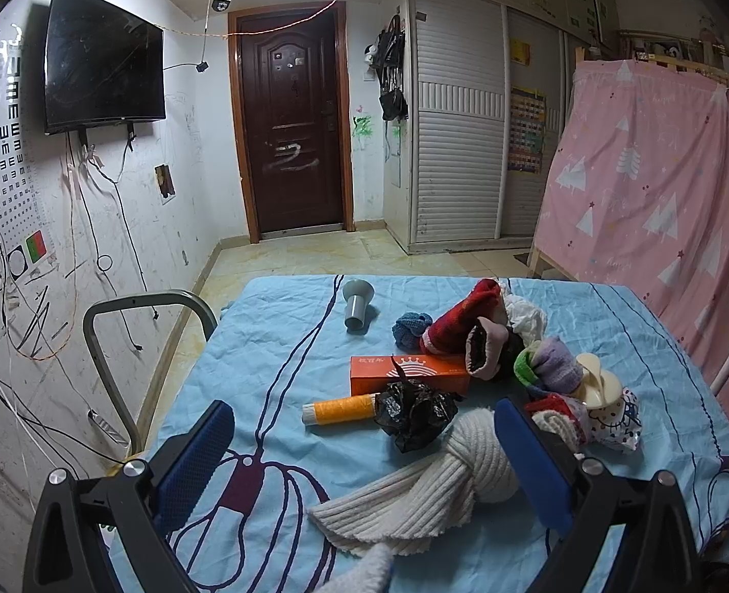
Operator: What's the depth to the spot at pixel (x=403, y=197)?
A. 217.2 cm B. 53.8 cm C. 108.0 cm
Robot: A.
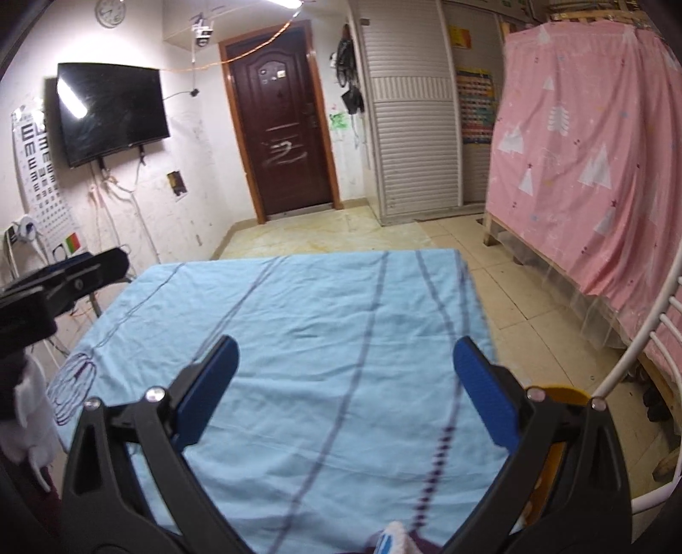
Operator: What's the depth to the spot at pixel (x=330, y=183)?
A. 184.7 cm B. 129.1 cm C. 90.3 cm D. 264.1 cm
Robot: D.
